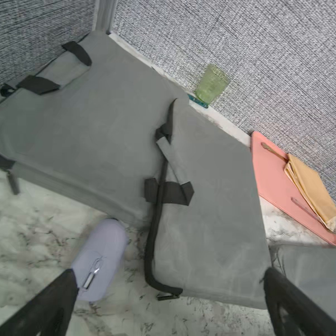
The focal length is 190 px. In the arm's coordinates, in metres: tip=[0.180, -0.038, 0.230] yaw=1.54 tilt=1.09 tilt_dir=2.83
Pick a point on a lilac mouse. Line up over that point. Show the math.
Lilac mouse: at (99, 261)
Spot straight below the gripper: (94, 286)
Gap right in the picture ≈ 0.000 m
Gap up in the picture ≈ 0.027 m
Picture right, in the arm's axes = (cos(yaw), sin(yaw)) = (cos(1.54), sin(1.54)) = (0.031, 1.000)
Picture up, in the arm's axes = (-sin(yaw), cos(yaw)) = (-1.000, 0.031)
Move = gap right × picture right + gap up × picture up = 0.000 × (0.031, 1.000) + 0.027 × (-1.000, 0.031) = (-0.027, 0.001) m
New position = tip + move = (0.180, -0.038) + (-0.027, 0.001) = (0.153, -0.037) m
Length of the move = √((-0.027)² + 0.001²) = 0.027 m
Lined up before moving (within 0.02 m)? 0.027 ≥ 0.02, so no
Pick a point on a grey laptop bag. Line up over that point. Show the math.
Grey laptop bag: at (205, 218)
Spot straight below the gripper: (94, 286)
Gap right in the picture ≈ 0.172 m
Gap up in the picture ≈ 0.101 m
Picture right, in the arm's axes = (cos(yaw), sin(yaw)) = (cos(1.54), sin(1.54)) = (0.031, 1.000)
Picture up, in the arm's axes = (-sin(yaw), cos(yaw)) = (-1.000, 0.031)
Move = gap right × picture right + gap up × picture up = 0.172 × (0.031, 1.000) + 0.101 × (-1.000, 0.031) = (-0.096, 0.175) m
New position = tip + move = (0.180, -0.038) + (-0.096, 0.175) = (0.084, 0.137) m
Length of the move = √((-0.096)² + 0.175²) = 0.200 m
Lined up before moving (within 0.02 m)? 0.200 ≥ 0.02, so no
